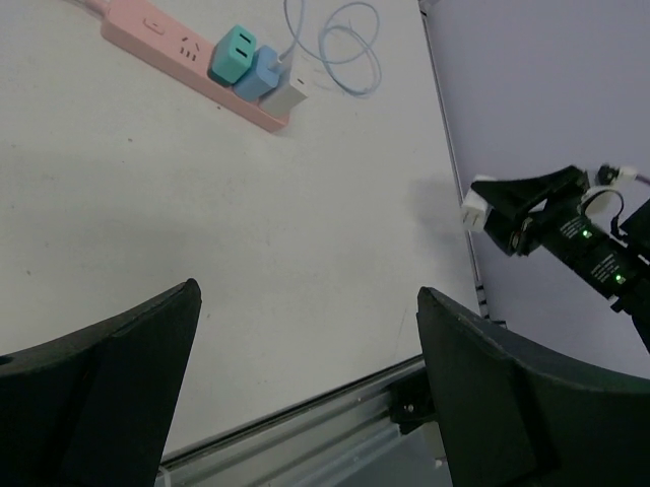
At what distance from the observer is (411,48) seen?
0.759 metres

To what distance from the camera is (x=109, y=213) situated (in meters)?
0.338

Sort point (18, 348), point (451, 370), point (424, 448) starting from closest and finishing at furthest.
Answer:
point (451, 370)
point (18, 348)
point (424, 448)

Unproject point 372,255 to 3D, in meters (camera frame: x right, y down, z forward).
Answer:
(0.069, 0.013, 0.566)

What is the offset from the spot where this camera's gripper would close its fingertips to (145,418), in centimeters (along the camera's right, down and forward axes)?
(-4.2, 2.9, -4.4)

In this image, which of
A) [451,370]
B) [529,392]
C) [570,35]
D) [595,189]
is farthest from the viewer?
[570,35]

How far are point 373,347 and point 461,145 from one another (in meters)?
0.526

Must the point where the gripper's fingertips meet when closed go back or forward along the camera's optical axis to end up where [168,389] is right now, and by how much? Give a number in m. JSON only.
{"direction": "back", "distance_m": 0.028}

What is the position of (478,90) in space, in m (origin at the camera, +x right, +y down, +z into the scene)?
(0.321, -0.321, 0.816)

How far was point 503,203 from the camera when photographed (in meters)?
0.489

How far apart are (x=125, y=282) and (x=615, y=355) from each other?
75.8 cm

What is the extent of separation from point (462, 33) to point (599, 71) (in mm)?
288

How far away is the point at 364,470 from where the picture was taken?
1.578ft

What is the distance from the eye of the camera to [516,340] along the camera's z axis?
93 mm

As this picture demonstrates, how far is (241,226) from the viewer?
42.7 centimetres

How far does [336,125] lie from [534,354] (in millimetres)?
519

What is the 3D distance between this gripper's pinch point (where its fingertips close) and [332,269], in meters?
0.359

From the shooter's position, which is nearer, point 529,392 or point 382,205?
point 529,392

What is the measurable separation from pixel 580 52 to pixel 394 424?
27.15 inches

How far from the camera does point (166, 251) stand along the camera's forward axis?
1.201 ft

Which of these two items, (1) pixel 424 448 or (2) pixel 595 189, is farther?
(1) pixel 424 448

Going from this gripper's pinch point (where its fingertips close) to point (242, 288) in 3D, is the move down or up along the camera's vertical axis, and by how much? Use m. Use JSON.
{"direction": "down", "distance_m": 0.027}

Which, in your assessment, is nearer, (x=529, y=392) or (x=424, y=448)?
(x=529, y=392)

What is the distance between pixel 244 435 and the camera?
1.269ft

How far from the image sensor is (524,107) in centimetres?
75.1

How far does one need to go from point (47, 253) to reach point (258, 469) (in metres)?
0.274

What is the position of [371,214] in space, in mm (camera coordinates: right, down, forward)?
(69, -46, 581)
